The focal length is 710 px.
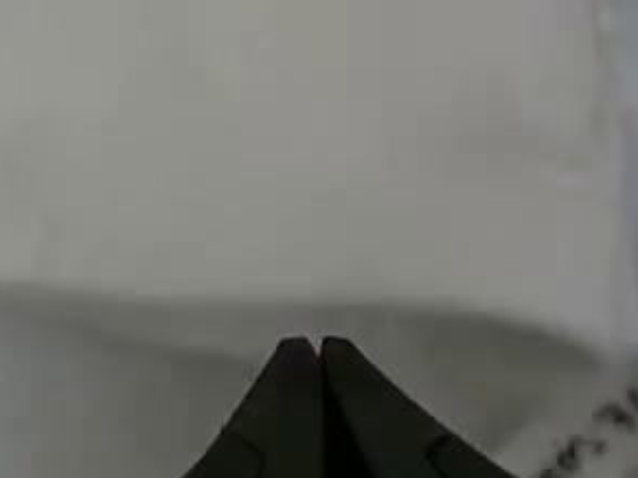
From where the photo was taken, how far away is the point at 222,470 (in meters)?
0.065

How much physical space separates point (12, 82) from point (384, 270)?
0.088m

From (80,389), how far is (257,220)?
1.99 inches

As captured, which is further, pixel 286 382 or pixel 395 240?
pixel 395 240

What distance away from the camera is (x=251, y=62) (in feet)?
0.488

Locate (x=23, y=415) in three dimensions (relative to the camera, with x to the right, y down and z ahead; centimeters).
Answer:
(-6.1, 3.7, 14.2)

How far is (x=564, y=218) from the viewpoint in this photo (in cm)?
13.9

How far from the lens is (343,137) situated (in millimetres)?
145

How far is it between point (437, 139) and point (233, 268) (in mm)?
47

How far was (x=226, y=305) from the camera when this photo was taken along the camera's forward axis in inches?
5.55

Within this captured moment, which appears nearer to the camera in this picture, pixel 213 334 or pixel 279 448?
pixel 279 448

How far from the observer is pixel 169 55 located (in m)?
0.149

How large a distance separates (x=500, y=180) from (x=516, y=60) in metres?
0.024

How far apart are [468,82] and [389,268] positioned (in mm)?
40

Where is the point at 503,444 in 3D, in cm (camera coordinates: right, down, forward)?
(3.3, 3.8, 13.4)

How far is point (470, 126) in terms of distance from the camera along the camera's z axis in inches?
5.61

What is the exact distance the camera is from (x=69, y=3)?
15.0 centimetres

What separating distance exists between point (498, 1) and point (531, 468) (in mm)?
88

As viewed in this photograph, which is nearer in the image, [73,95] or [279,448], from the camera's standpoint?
[279,448]

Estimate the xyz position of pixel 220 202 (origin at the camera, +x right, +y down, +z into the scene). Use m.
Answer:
(-0.020, -0.007, 0.144)

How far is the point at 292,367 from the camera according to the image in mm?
93
